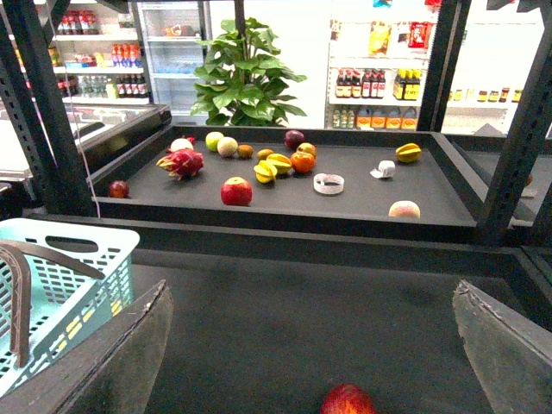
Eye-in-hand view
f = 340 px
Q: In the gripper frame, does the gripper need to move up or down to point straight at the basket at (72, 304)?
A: down
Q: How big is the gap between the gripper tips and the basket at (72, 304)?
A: approximately 44.2 cm
